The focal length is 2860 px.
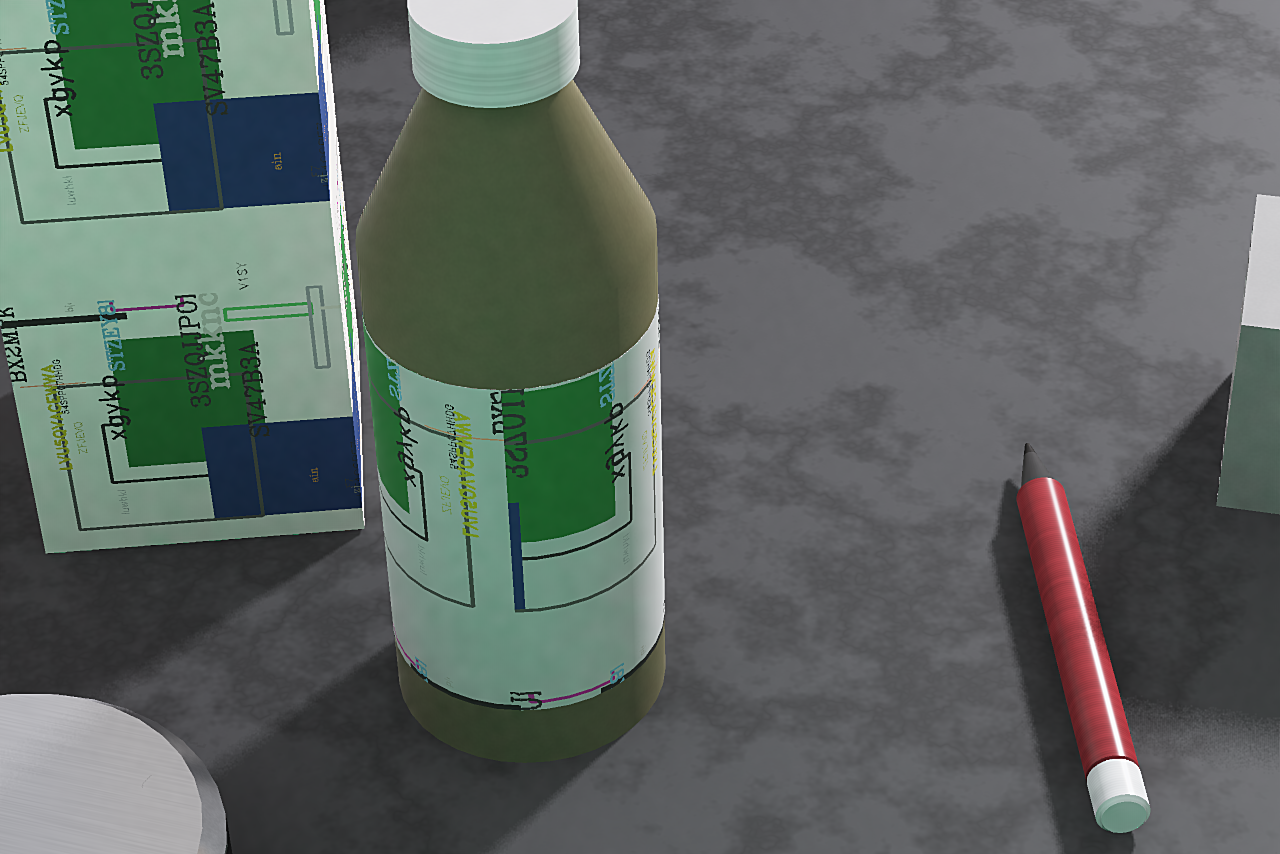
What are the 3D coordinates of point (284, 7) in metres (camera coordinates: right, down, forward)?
(-0.069, -0.082, 0.555)

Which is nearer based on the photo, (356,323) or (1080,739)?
(1080,739)

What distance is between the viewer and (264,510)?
0.633 metres

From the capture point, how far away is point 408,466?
0.544 m

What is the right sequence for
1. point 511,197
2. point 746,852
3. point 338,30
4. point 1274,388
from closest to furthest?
point 511,197, point 746,852, point 1274,388, point 338,30

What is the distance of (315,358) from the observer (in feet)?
1.997

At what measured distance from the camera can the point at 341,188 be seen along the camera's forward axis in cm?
65.6

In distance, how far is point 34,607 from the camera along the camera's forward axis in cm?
62.2

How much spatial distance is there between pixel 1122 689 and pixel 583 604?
11.9 cm

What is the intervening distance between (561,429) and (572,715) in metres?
0.074

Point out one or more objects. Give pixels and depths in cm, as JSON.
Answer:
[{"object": "pen", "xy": [1081, 652], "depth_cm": 58.9}]

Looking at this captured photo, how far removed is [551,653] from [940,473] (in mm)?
128

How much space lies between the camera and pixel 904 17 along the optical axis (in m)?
0.810

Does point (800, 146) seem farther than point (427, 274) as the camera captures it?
Yes

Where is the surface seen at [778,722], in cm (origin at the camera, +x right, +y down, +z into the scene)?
(2.9, 6.1, 59.0)

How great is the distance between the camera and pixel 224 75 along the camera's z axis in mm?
564

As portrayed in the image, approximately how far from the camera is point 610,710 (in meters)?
0.581

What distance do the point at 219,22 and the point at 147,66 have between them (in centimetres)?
1.7
